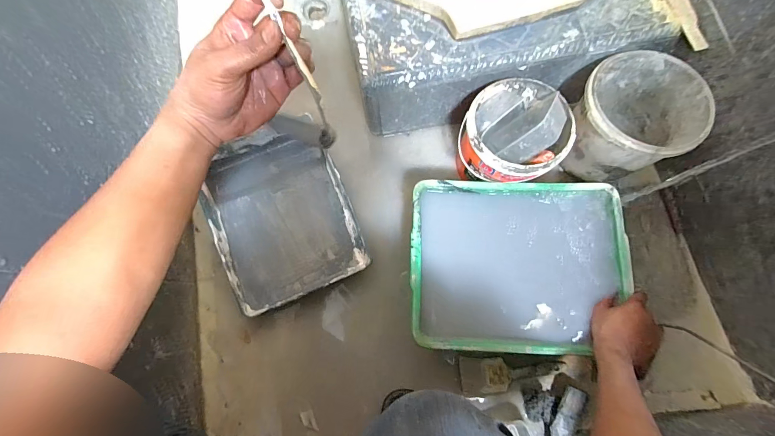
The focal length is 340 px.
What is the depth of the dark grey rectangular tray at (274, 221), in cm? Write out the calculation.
Edges: (250, 134), (311, 292)
Actual span: about 36.8 cm
Span in pixels = sqrt((311 - 250)^2 + (292 - 134)^2) = 169 px
Distance from the camera = focal length * actual span / span in pixels = 340 * 36.8 / 169 = 74.0 cm
